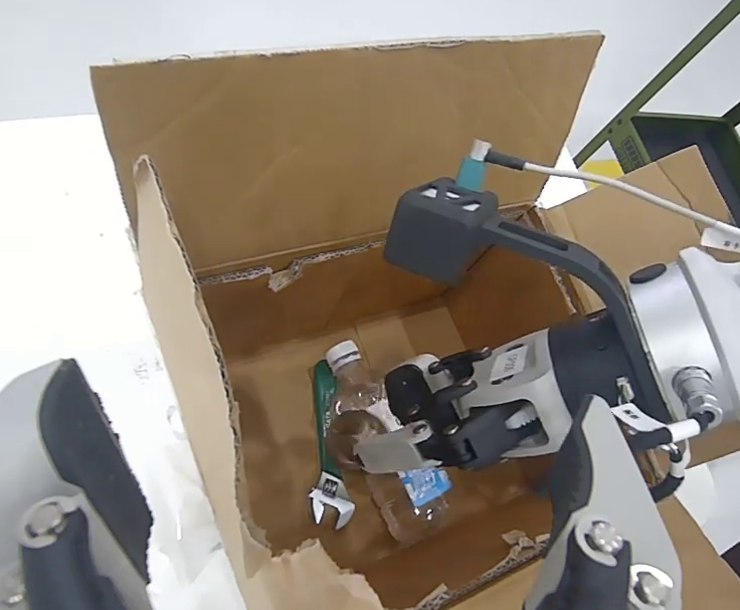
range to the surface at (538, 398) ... 23.3 centimetres.
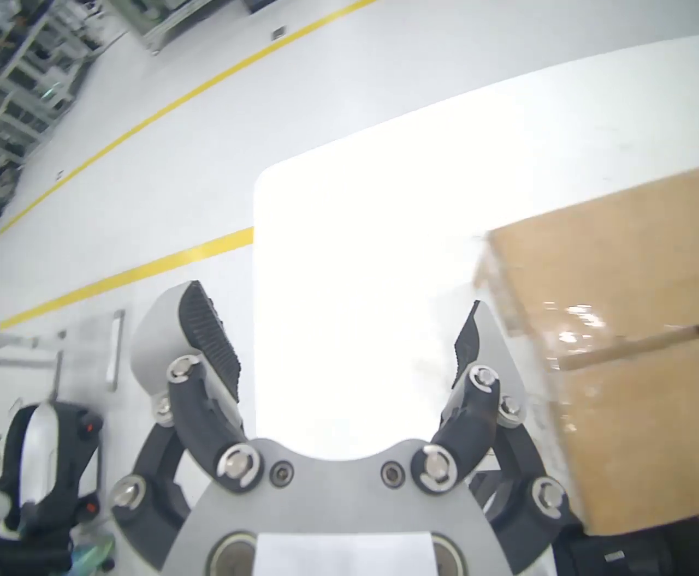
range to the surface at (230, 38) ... 193.0 centimetres.
